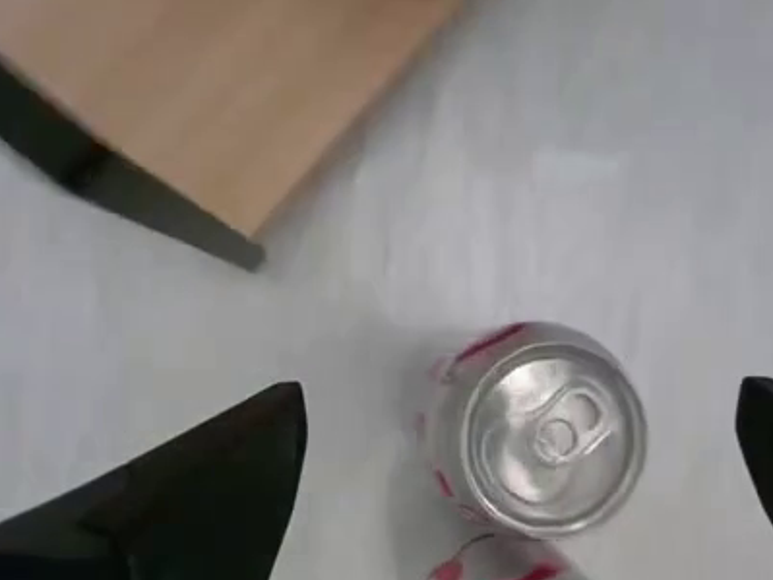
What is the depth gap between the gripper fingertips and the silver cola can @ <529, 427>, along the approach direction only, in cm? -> 6.0 centimeters
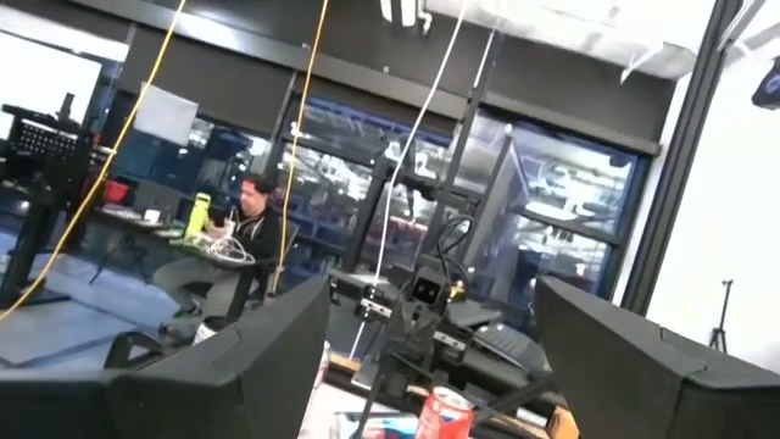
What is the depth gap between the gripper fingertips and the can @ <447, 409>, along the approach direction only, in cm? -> 28.8 centimeters
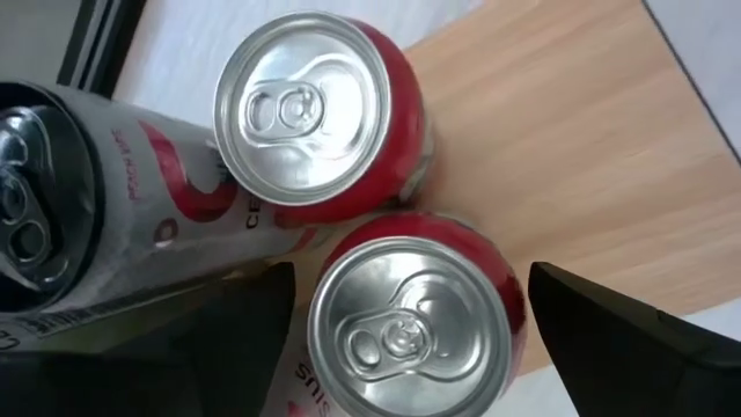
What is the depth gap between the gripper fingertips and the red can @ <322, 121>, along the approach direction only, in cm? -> 0.6 centimeters
